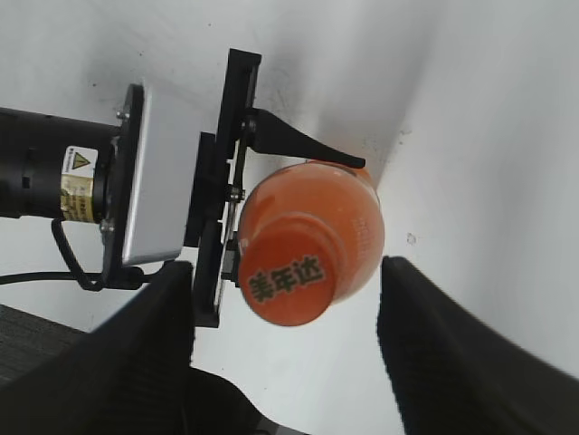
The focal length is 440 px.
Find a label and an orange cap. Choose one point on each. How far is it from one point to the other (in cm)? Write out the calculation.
Label: pixel (77, 180), depth ≈ 22.7 cm
Orange cap: pixel (288, 267), depth ≈ 12.5 cm
Offset in the image plane ≈ 11.2 cm
Depth offset = 22.7 − 12.5 = 10.2 cm
Distance = √(offset in the image plane² + depth offset²) = √(11.2² + 10.2²) = 15.1 cm
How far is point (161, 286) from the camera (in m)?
0.100
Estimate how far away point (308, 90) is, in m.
0.354
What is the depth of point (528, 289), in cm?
33.7
